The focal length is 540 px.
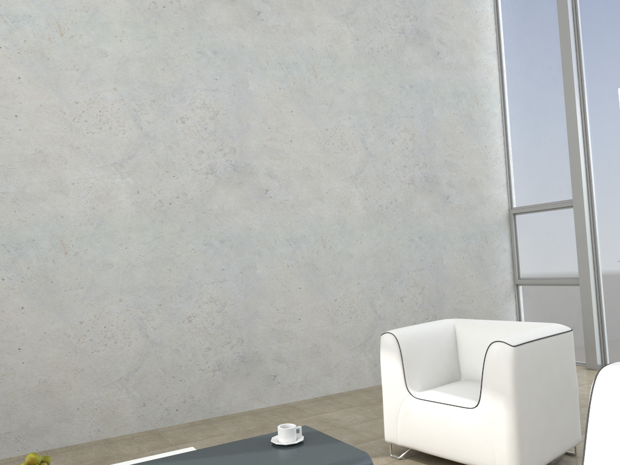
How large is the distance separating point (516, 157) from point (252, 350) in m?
3.63

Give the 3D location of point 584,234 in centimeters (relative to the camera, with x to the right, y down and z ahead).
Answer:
(260, 1, 509)

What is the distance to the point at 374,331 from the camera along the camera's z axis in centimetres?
484

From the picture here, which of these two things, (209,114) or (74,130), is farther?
(209,114)

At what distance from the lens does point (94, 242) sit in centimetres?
368

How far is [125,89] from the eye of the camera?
3865 mm

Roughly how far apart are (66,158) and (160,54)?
1061 mm

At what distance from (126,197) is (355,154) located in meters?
2.08

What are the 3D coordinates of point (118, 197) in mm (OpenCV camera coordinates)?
(-1346, -245, 3783)

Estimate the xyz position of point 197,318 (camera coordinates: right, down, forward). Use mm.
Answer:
(-838, 644, 4008)

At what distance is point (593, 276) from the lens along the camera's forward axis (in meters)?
5.07

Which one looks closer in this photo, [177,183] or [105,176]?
[105,176]

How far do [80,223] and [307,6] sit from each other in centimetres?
270

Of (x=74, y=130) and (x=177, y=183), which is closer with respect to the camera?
(x=74, y=130)

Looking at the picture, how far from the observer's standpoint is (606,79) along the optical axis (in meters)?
5.01

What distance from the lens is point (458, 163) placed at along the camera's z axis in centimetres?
556

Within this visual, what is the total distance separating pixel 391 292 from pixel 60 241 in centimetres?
283

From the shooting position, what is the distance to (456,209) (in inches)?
216

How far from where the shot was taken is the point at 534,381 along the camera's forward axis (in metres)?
2.55

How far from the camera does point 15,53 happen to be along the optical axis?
11.6ft

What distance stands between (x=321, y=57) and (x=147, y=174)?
1923 mm

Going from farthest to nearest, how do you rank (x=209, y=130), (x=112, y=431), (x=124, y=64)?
(x=209, y=130)
(x=124, y=64)
(x=112, y=431)

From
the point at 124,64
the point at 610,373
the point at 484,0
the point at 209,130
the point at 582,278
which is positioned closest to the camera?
the point at 610,373
